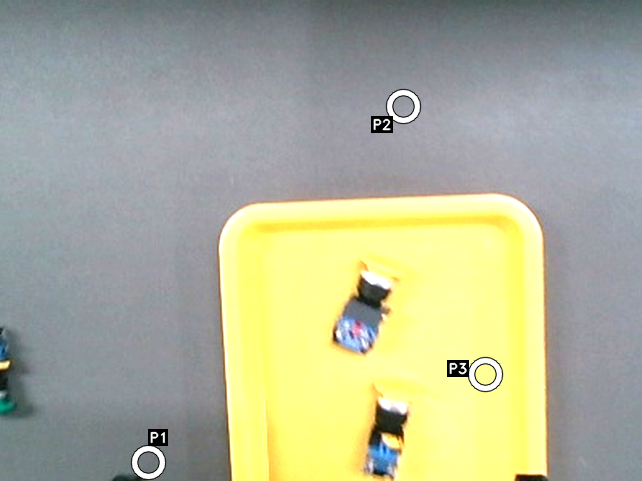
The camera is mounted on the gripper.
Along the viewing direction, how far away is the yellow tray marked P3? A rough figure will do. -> 0.53 meters
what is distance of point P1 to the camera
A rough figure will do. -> 0.58 meters
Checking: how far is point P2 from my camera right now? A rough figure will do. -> 0.54 meters
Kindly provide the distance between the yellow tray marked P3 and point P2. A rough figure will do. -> 0.24 meters
